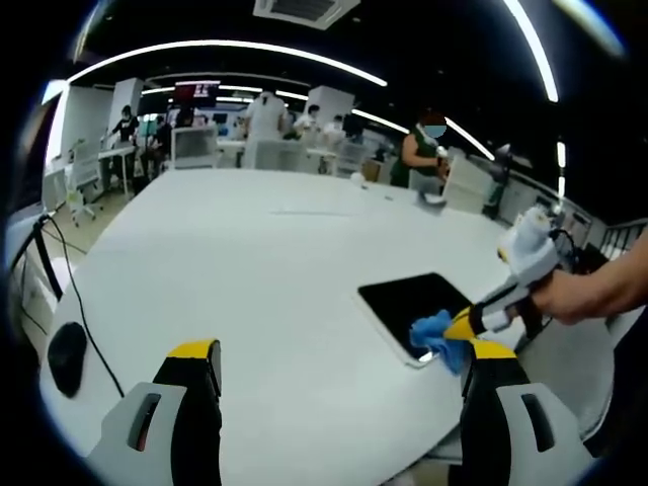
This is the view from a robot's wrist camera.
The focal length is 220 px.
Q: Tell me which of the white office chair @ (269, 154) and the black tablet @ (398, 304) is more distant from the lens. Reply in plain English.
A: The white office chair sits farther back.
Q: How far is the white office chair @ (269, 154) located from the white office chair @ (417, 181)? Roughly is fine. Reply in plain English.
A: The distance is about 126 cm.
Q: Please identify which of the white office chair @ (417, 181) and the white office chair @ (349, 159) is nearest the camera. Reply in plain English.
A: The white office chair @ (417, 181) sits closer.
